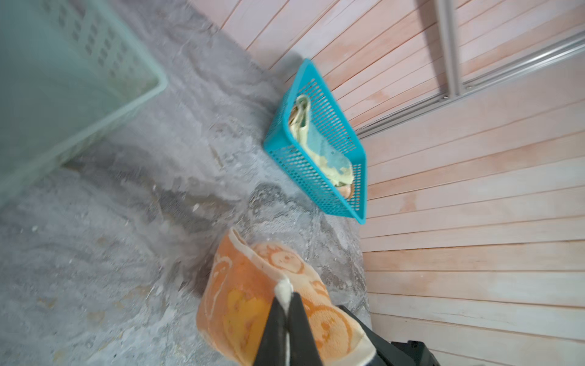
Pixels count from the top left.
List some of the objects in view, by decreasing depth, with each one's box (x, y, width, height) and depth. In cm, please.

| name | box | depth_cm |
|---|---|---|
| blue plastic basket | [264, 59, 103, 165] | 59.2 |
| yellow cloth | [289, 95, 65, 92] | 58.0 |

